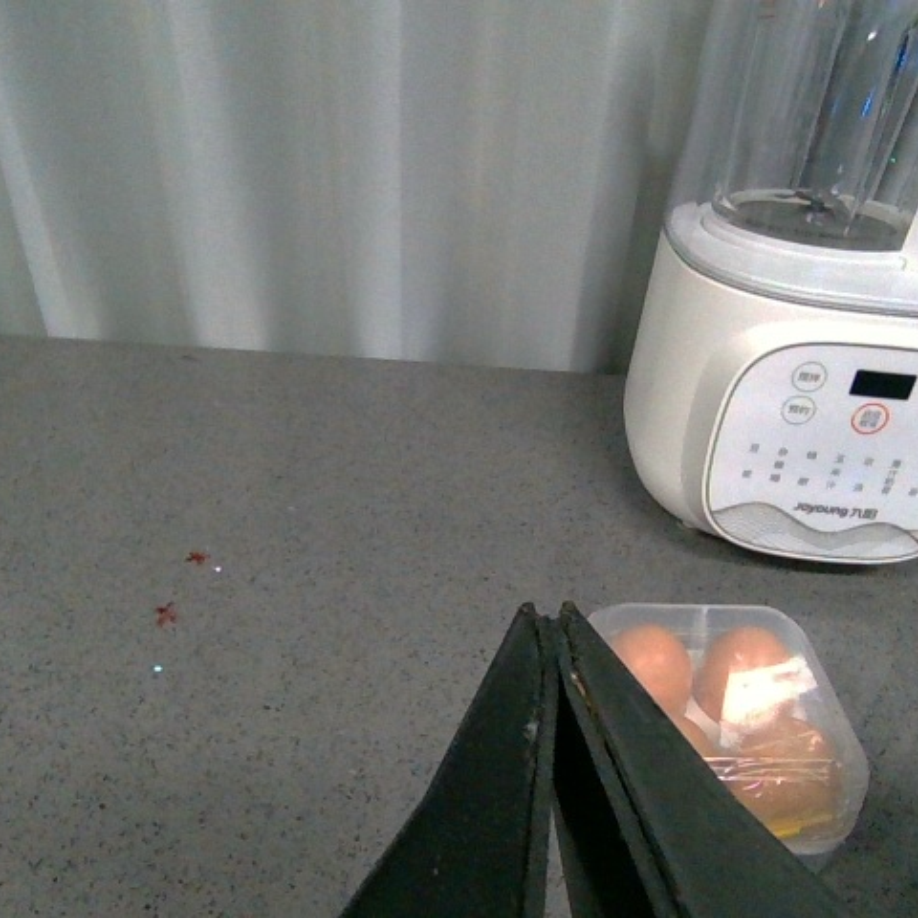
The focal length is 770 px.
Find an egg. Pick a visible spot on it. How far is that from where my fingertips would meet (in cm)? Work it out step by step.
Where the fingertips would meet: pixel (534, 632), depth ≈ 10.2 cm
Egg: pixel (653, 651), depth ≈ 32.4 cm
Forward = object depth - fingertip depth = 32.4 - 10.2 = 22.2 cm
Right of the fingertips ≈ 7.0 cm
Down from the fingertips ≈ 5.5 cm
Total distance = sqrt(forward^2 + right^2 + down^2) = sqrt(22.2^2 + 7.0^2 + 5.5^2) = 23.9 cm
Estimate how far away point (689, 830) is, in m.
0.062
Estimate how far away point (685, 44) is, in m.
0.557
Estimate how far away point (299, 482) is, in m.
0.515
